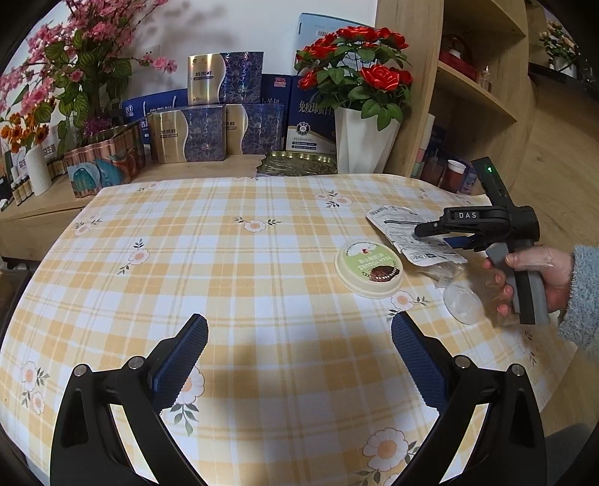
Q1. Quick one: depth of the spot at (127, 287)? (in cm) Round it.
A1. Close to 21cm.

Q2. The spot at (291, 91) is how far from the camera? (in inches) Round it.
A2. Around 23in.

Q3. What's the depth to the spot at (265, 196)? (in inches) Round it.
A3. That's 16in.

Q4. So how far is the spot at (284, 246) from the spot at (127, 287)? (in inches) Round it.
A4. About 8in, straight-line.

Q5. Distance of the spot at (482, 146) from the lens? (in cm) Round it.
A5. That's 59cm.

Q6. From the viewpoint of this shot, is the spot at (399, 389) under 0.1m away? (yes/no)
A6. no

